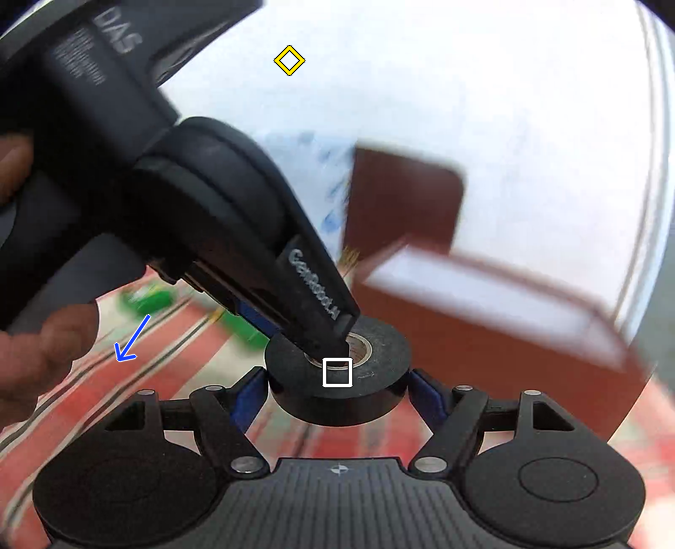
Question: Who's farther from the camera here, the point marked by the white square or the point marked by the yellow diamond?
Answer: the point marked by the yellow diamond

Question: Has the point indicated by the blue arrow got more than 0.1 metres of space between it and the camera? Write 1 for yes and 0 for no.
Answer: 1

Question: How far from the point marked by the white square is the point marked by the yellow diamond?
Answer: 0.624 metres

